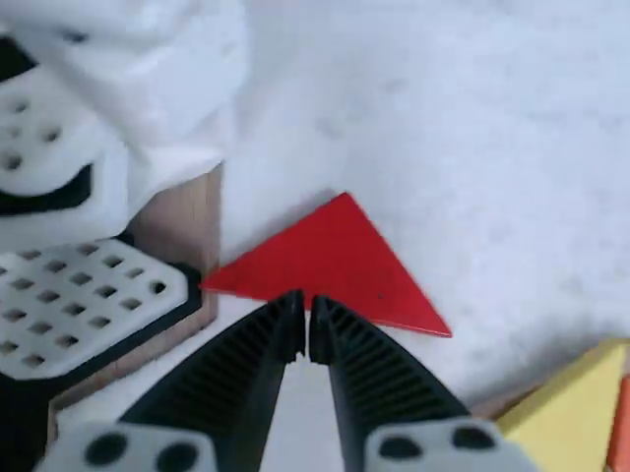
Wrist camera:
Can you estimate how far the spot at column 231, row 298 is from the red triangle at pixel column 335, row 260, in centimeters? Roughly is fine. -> approx 4 cm
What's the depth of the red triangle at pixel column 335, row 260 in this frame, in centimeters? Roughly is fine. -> About 18 cm.
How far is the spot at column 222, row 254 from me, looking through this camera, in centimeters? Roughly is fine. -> Roughly 17 cm from the viewpoint.
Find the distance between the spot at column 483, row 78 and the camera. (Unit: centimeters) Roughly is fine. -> Close to 23 cm.
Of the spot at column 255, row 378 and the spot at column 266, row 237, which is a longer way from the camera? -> Farther: the spot at column 266, row 237
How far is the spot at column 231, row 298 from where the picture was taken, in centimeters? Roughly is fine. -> Around 17 cm.
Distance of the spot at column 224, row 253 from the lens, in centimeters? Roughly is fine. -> Close to 17 cm.
